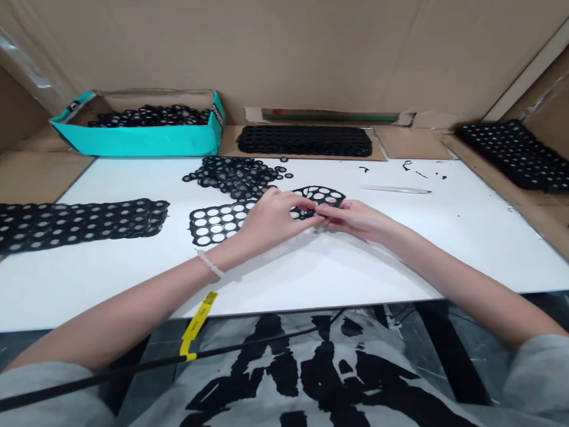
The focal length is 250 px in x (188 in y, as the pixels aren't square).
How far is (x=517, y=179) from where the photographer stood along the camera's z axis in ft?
1.66

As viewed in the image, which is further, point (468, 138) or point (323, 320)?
point (468, 138)

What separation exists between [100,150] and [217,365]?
56.6 cm

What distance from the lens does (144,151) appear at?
0.53 meters

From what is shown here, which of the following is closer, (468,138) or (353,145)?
(353,145)

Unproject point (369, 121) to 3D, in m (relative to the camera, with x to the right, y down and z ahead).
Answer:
(0.255, -0.366, 0.702)

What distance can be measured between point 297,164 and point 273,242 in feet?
0.99

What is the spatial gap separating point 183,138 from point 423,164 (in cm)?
54.3

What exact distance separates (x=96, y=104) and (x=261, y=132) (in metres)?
0.39

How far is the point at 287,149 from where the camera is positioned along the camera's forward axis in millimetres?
560

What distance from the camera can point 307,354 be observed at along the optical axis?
1.034 feet

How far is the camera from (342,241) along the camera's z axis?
1.337 ft

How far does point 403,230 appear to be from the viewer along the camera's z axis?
0.33 metres

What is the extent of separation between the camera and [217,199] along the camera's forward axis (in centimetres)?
47.1

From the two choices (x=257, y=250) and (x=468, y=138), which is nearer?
(x=257, y=250)

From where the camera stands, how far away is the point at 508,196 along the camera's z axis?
0.49 metres

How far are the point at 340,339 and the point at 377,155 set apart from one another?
508 millimetres

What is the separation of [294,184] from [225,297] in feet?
0.97

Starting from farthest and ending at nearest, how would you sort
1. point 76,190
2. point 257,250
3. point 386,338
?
point 76,190 > point 386,338 > point 257,250

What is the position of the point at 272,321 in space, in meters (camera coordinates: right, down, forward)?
(-0.018, 0.230, 0.408)

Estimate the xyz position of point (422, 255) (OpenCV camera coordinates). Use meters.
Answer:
(0.190, 0.077, 0.330)

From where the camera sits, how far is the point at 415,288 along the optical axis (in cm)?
34.5

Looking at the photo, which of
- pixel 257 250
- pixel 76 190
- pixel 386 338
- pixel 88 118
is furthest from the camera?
pixel 88 118
